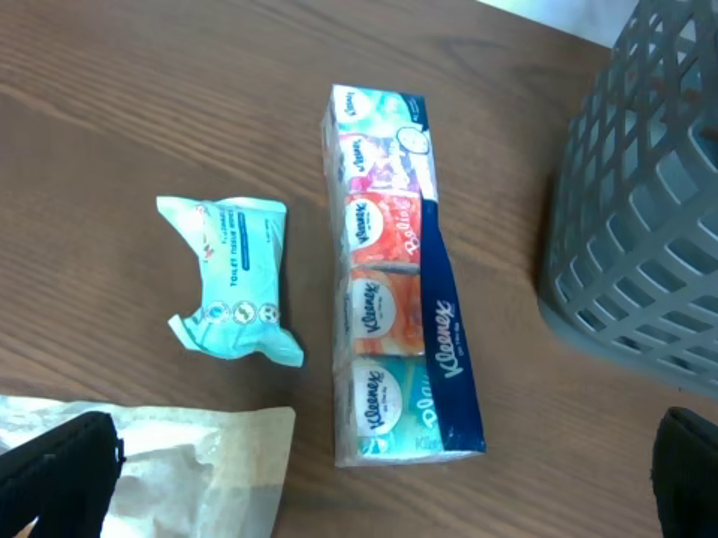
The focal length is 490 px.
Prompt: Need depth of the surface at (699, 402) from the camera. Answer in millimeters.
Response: Approx. 348 mm.

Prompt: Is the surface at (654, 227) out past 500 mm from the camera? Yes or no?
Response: No.

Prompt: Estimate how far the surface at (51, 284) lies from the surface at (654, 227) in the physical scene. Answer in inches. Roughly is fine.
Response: Approx. 14 in.

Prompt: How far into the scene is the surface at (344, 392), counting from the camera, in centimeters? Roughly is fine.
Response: Approx. 27 cm.

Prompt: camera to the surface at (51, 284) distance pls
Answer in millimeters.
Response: Approx. 307 mm.

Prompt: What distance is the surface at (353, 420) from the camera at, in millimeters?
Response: Approx. 250 mm.

